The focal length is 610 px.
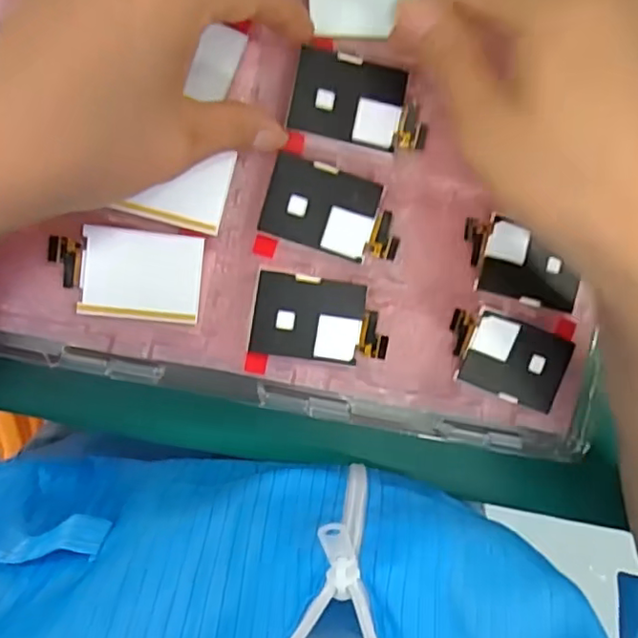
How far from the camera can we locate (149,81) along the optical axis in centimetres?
17.5

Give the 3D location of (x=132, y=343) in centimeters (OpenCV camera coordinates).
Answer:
(-7.6, 1.0, 24.6)

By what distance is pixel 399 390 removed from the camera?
0.264 metres

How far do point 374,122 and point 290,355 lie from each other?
0.339 feet

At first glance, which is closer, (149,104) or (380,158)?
(149,104)

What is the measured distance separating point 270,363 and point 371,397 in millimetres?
46

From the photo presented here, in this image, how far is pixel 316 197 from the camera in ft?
0.823

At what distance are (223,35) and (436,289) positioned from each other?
133 millimetres

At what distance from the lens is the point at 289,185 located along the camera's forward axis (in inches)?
9.76

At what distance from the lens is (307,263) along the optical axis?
0.256m

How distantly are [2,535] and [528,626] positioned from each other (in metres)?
0.191

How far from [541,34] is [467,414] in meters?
0.160

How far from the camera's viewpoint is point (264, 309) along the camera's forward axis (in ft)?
0.820

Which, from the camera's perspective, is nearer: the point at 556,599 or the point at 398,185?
the point at 556,599

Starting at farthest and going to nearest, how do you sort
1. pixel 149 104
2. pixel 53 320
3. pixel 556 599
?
pixel 53 320 → pixel 556 599 → pixel 149 104

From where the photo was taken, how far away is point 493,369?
268 millimetres

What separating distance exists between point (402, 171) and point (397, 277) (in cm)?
4.5

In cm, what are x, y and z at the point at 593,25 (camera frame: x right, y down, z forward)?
(8.0, -8.5, 17.7)

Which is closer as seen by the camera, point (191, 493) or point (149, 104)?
point (149, 104)

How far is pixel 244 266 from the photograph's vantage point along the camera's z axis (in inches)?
10.12

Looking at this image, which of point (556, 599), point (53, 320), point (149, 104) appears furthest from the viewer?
point (53, 320)

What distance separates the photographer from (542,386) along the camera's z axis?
272 mm

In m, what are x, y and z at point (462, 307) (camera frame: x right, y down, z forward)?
(0.063, -0.005, 0.266)
